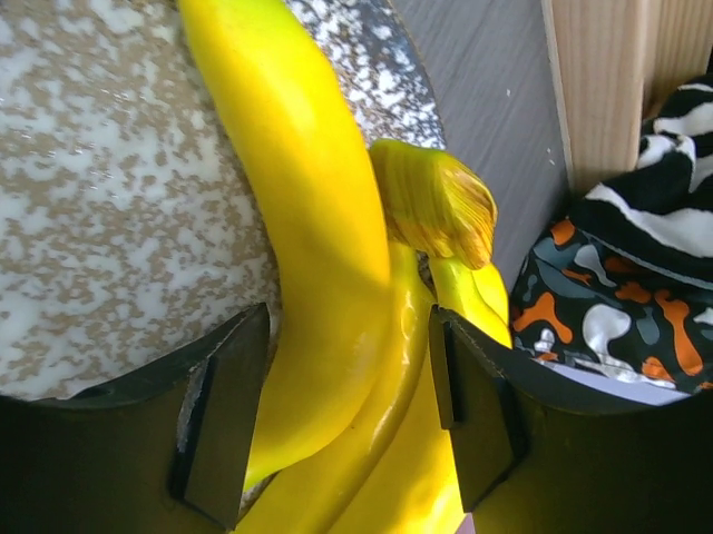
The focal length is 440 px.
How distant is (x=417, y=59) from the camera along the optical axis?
0.15 metres

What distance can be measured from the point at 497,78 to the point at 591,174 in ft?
0.58

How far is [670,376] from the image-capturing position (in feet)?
0.95

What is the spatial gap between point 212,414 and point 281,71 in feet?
0.25

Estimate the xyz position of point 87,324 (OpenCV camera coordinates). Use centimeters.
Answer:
(-6.9, 1.5, 11.0)

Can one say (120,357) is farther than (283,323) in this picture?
No

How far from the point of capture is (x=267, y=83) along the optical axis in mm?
100

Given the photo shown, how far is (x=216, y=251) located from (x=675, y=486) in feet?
0.39

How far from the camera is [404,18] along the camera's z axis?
17.5 centimetres

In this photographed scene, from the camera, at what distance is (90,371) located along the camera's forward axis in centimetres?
11.4

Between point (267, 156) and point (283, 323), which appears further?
point (283, 323)

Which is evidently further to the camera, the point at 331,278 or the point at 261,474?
the point at 261,474

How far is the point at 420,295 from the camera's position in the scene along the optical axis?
17.1 centimetres

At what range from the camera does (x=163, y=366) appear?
8.7cm

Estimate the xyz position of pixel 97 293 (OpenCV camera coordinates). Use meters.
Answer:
(-0.066, 0.007, 0.109)

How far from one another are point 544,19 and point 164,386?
298 millimetres

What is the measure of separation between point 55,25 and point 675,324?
0.36 m

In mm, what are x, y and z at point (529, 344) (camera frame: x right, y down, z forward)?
(139, 63, 353)

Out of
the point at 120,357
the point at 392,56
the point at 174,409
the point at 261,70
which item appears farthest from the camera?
the point at 392,56

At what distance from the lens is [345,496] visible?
171 millimetres

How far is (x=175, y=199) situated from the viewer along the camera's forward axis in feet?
0.38

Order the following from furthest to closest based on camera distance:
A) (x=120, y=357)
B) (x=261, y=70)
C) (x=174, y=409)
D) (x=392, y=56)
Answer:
(x=392, y=56) → (x=120, y=357) → (x=261, y=70) → (x=174, y=409)

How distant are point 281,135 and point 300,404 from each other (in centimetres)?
9.0
